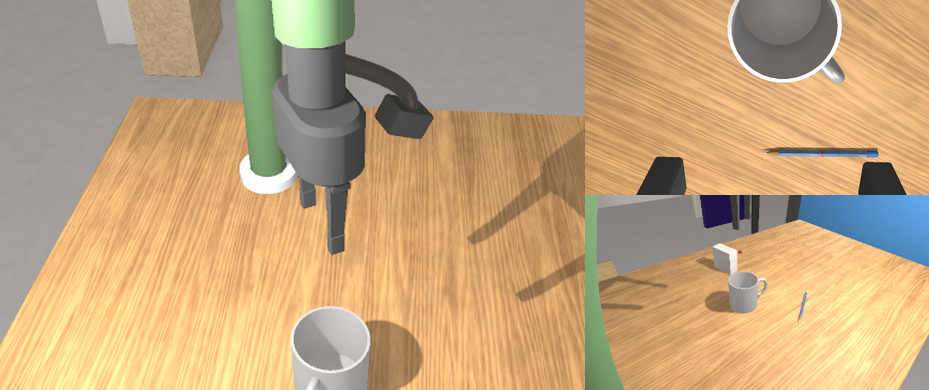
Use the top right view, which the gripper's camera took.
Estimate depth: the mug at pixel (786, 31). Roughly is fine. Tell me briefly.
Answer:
About 335 millimetres.
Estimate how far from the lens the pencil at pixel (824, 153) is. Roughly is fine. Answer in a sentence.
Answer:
It's roughly 397 millimetres from the lens.
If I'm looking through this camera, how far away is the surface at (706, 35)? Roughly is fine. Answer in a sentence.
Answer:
That's 344 millimetres.
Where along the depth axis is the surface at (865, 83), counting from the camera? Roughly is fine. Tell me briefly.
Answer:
Estimated at 363 millimetres.
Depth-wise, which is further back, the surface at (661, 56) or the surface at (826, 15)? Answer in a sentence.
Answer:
The surface at (661, 56), it's more distant.
